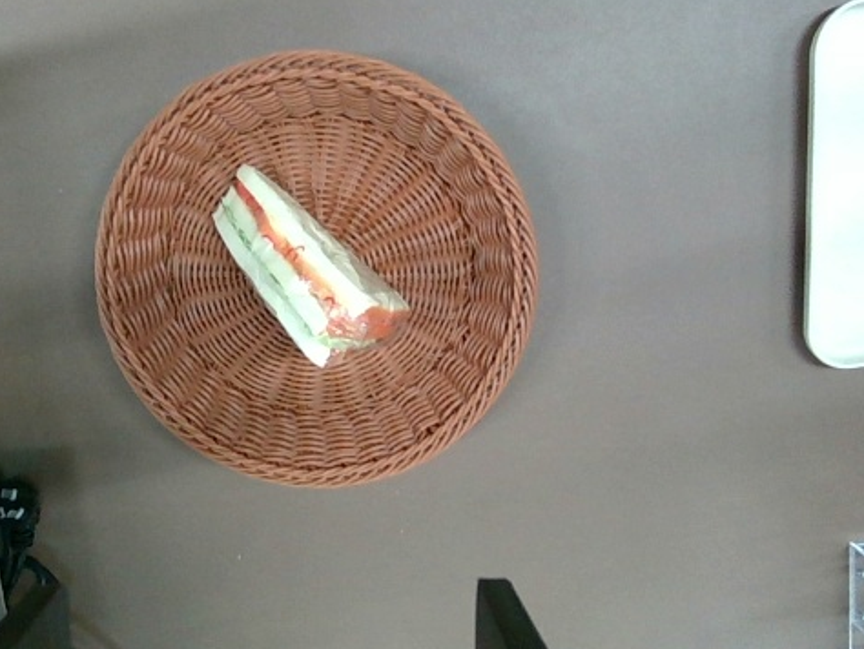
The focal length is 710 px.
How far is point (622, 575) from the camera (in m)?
0.580
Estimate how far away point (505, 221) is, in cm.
46.6
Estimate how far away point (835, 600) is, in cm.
58.9
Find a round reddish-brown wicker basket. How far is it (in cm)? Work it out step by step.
Location: (150, 319)
Opposite edges: (159, 113), (471, 425)
Span in the image = √((471 − 159)² + (425 − 113)²) = 441 px
Real span ≈ 29.2 cm
Distance = focal length × real span ÷ span in the image = 710 × 29.2 ÷ 441 = 47.0 cm
